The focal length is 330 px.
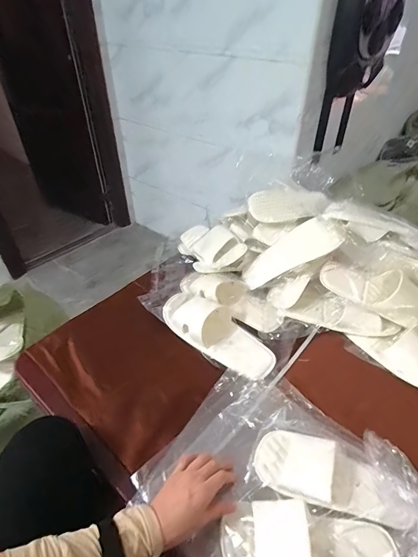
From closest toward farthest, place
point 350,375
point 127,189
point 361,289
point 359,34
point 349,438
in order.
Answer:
point 349,438 → point 350,375 → point 361,289 → point 359,34 → point 127,189

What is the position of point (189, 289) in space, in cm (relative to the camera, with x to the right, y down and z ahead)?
(-5.0, 2.8, 82.0)

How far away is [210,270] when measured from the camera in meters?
0.856

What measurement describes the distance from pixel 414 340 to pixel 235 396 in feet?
1.330

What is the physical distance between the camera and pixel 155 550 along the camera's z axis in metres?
0.397

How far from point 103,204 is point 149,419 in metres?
2.303

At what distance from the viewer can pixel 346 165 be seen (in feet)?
6.000

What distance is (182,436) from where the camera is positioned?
0.560m

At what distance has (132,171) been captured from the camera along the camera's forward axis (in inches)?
91.16

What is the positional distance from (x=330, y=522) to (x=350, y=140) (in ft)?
6.495

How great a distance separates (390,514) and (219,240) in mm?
645

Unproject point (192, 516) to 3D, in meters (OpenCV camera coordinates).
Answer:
(-0.022, 0.311, 0.426)

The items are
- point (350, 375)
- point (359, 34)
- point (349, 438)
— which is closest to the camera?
point (349, 438)

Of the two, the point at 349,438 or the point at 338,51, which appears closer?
the point at 349,438

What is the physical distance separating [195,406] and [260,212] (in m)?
0.549

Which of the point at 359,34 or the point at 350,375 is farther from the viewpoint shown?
the point at 359,34

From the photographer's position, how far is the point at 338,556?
429mm

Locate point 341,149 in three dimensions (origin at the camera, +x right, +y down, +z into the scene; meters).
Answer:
(0.727, -0.713, 1.796)

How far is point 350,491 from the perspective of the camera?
487mm

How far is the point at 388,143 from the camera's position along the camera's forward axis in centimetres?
233.0

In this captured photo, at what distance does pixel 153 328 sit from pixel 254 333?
0.759ft

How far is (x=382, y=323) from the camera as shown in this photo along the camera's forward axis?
73.8 cm

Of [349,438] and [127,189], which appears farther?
[127,189]
